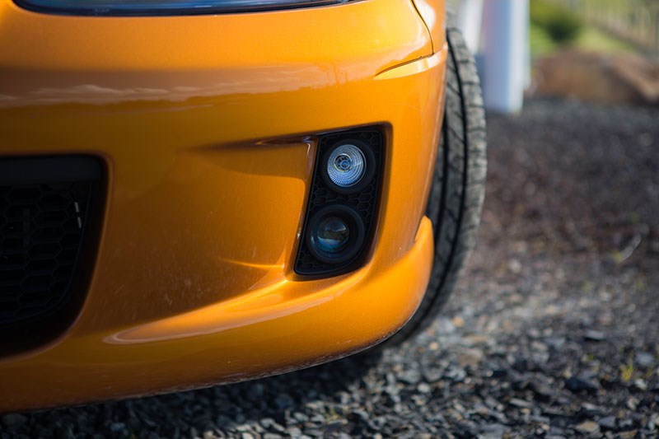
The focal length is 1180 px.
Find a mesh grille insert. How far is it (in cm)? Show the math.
Position in the image: (349, 199)
Edge pixels: (320, 273), (364, 128)
Apparent span = sqrt((364 - 320)**2 + (273 - 128)**2) = 152 px
Real span ~ 22.7 cm
Depth = focal length * real span / apparent span = 1180 * 22.7 / 152 = 176.2 cm
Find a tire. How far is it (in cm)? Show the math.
Position in the image: (453, 184)
Edge pixels: (426, 328), (460, 34)
Apparent span = sqrt((460 - 426)**2 + (328 - 34)**2) = 296 px
Real span ~ 53.6 cm
Depth = focal length * real span / apparent span = 1180 * 53.6 / 296 = 213.7 cm
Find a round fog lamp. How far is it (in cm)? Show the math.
Position in the image: (335, 234)
Edge pixels: (320, 260), (351, 207)
Apparent span = sqrt((351 - 320)**2 + (260 - 207)**2) = 61 px
Real span ~ 9.2 cm
Depth = focal length * real span / apparent span = 1180 * 9.2 / 61 = 178.0 cm
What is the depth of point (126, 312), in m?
1.68
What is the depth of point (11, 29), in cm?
161.6
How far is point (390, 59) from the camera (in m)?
1.75
